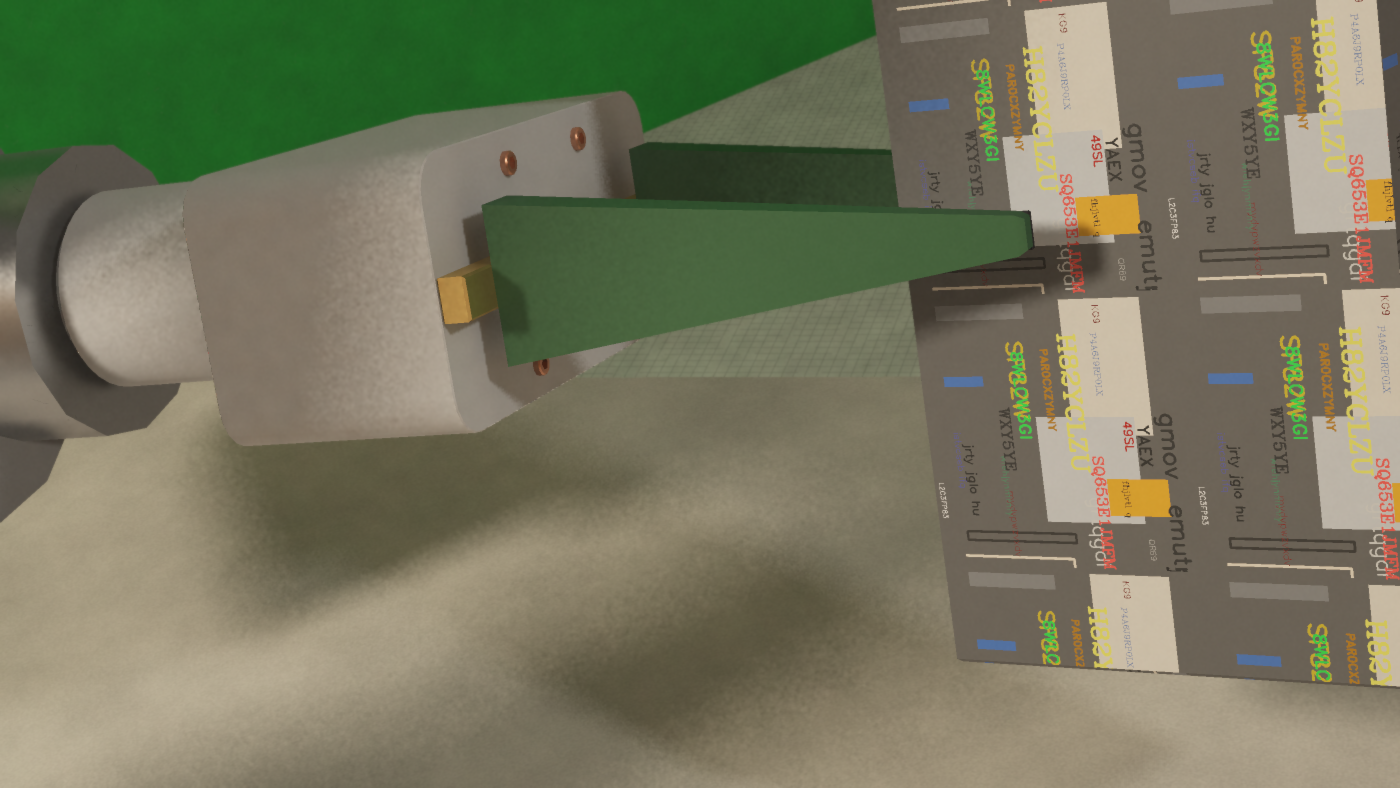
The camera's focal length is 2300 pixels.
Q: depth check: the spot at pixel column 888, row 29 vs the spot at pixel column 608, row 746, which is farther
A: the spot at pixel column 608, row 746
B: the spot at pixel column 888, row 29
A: A
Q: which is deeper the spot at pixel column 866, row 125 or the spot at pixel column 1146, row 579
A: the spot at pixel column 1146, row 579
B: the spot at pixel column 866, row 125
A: B
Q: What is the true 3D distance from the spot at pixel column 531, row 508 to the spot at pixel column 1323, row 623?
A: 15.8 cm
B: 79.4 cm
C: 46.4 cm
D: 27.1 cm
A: D
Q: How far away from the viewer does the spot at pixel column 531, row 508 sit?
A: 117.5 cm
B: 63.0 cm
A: B
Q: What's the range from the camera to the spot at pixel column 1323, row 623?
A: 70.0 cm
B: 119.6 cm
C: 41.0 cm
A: C
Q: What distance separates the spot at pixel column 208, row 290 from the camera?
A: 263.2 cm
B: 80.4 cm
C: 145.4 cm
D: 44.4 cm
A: D
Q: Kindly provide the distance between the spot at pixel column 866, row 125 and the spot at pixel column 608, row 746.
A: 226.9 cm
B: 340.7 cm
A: A
